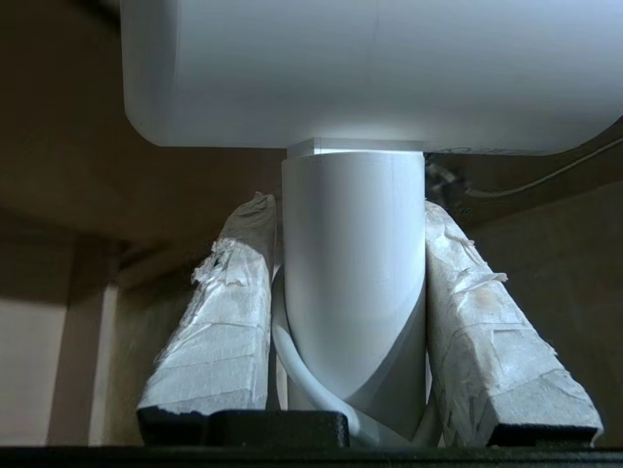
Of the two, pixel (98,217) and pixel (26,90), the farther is pixel (98,217).
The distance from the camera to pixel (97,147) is 393 millimeters.
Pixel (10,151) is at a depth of 391 millimeters.
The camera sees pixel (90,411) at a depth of 545 millimeters.
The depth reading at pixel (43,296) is 624 millimeters.
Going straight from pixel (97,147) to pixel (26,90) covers 84 millimeters.
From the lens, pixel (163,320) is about 708 millimeters away.
